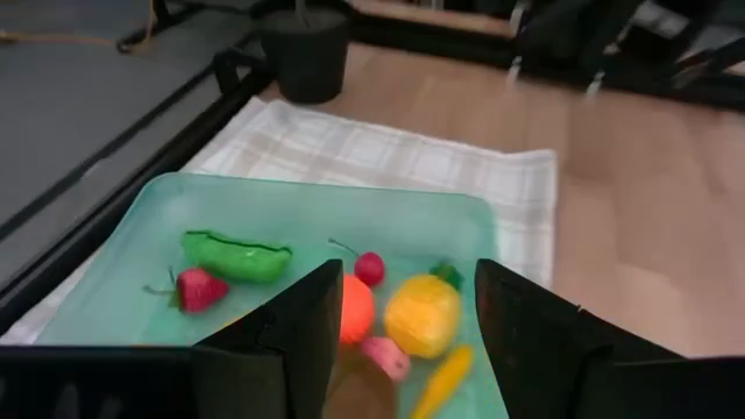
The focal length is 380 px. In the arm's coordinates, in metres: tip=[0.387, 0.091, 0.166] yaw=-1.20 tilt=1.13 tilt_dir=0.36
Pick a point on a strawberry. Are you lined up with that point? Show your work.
Strawberry: at (199, 289)
Spot straight below the gripper: below the picture
Offset right in the picture: about -0.132 m
Offset up in the picture: about 0.085 m
Picture right, in the arm's axes = (cos(yaw), sin(yaw)) = (cos(-1.20), sin(-1.20)) = (0.362, -0.932)
Picture up, in the arm's axes = (-sin(yaw), cos(yaw)) = (0.932, 0.362)
Move = offset right * picture right + offset up * picture up = -0.132 * (0.362, -0.932) + 0.085 * (0.932, 0.362) = (0.031, 0.154) m
New position = tip + move = (0.387, 0.091) + (0.031, 0.154) = (0.418, 0.245) m
Distance to move = sqrt(0.031^2 + 0.154^2) = 0.157 m
Lined up (within 0.02 m)? 0.157 >= 0.02, so no
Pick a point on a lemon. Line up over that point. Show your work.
Lemon: at (421, 314)
Spot straight below the gripper: below the picture
Offset right in the picture: about 0.021 m
Offset up in the picture: about 0.057 m
Picture right, in the arm's axes = (cos(yaw), sin(yaw)) = (cos(-1.20), sin(-1.20)) = (0.362, -0.932)
Picture up, in the arm's axes = (-sin(yaw), cos(yaw)) = (0.932, 0.362)
Move = offset right * picture right + offset up * picture up = 0.021 * (0.362, -0.932) + 0.057 * (0.932, 0.362) = (0.061, 0.001) m
New position = tip + move = (0.387, 0.091) + (0.061, 0.001) = (0.448, 0.092) m
Distance to move = sqrt(0.061^2 + 0.001^2) = 0.061 m
Lined up before the move (within 0.02 m)? 0.061 >= 0.02, so no
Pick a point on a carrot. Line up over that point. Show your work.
Carrot: at (442, 373)
Spot straight below the gripper: below the picture
Offset right in the picture: about 0.036 m
Offset up in the picture: about 0.033 m
Picture right, in the arm's axes = (cos(yaw), sin(yaw)) = (cos(-1.20), sin(-1.20)) = (0.362, -0.932)
Picture up, in the arm's axes = (-sin(yaw), cos(yaw)) = (0.932, 0.362)
Move = offset right * picture right + offset up * picture up = 0.036 * (0.362, -0.932) + 0.033 * (0.932, 0.362) = (0.044, -0.022) m
New position = tip + move = (0.387, 0.091) + (0.044, -0.022) = (0.431, 0.069) m
Distance to move = sqrt(0.044^2 + (-0.022)^2) = 0.049 m
Lined up before the move (within 0.02 m)? 0.049 >= 0.02, so no
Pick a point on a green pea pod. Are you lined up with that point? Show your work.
Green pea pod: at (236, 256)
Spot straight below the gripper: below the picture
Offset right in the picture: about -0.112 m
Offset up in the picture: about 0.111 m
Picture right, in the arm's axes = (cos(yaw), sin(yaw)) = (cos(-1.20), sin(-1.20)) = (0.362, -0.932)
Picture up, in the arm's axes = (-sin(yaw), cos(yaw)) = (0.932, 0.362)
Move = offset right * picture right + offset up * picture up = -0.112 * (0.362, -0.932) + 0.111 * (0.932, 0.362) = (0.063, 0.145) m
New position = tip + move = (0.387, 0.091) + (0.063, 0.145) = (0.450, 0.236) m
Distance to move = sqrt(0.063^2 + 0.145^2) = 0.158 m
Lined up (within 0.02 m)? 0.158 >= 0.02, so no
